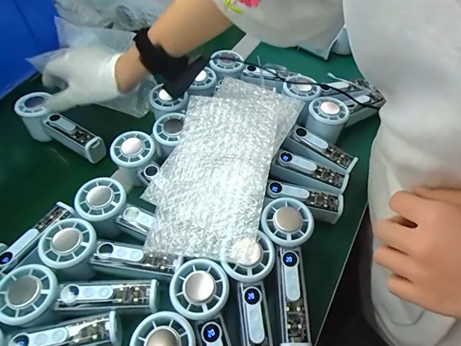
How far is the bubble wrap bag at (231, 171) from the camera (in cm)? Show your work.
Edges: (241, 79), (189, 256)
Actual size: about 22.8 cm
Size in the image = sqrt((241 - 189)^2 + (256 - 79)^2) = 184 px
Focal length: about 330 px
Distance = focal length * actual size / size in the image = 330 * 22.8 / 184 = 40.9 cm
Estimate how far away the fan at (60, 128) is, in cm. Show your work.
Edges: (20, 98), (97, 163)
Actual size: about 15.6 cm
Size in the image = sqrt((97 - 20)^2 + (163 - 98)^2) = 101 px
Distance = focal length * actual size / size in the image = 330 * 15.6 / 101 = 51.0 cm
